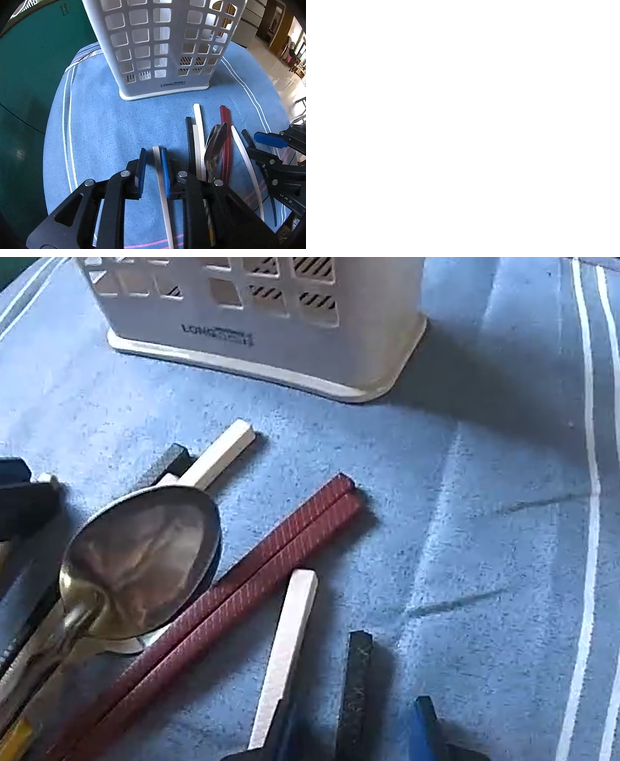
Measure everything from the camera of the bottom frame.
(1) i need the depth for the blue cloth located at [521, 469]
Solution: Its depth is about 6 in.
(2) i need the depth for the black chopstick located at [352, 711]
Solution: Its depth is about 5 in.
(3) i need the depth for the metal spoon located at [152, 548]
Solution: Its depth is about 5 in.
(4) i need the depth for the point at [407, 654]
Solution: Its depth is about 5 in.
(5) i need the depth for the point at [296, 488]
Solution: Its depth is about 6 in.
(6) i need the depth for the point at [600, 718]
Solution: Its depth is about 5 in.
